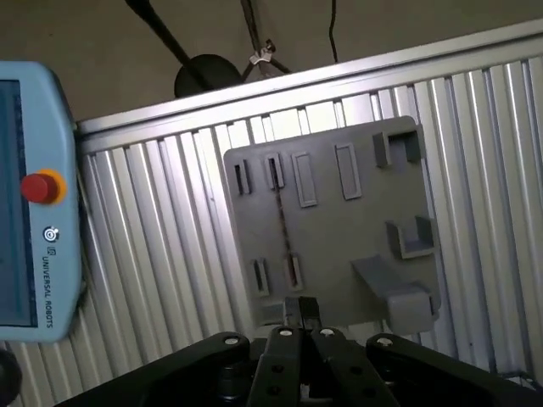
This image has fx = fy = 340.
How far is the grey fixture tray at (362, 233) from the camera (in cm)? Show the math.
Physical span: about 21.5 cm
Edges: (320, 132), (351, 323)
Span in pixels = sqrt((351 - 320)^2 + (323 - 132)^2) = 193 px
Depth = focal length * physical span / span in pixels = 340 * 21.5 / 193 = 37.9 cm
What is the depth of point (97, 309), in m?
0.391
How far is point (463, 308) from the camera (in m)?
0.376
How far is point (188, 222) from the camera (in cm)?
37.8
